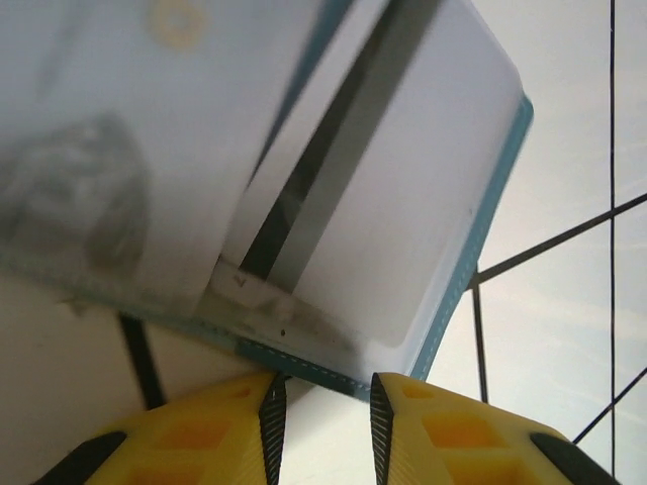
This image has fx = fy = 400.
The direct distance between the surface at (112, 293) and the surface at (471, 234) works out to ten centimetres.
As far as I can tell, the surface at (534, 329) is fifteen centimetres from the camera.
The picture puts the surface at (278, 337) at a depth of nine centimetres.
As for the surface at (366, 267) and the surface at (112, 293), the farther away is the surface at (366, 267).
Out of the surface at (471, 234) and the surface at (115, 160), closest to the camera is the surface at (115, 160).
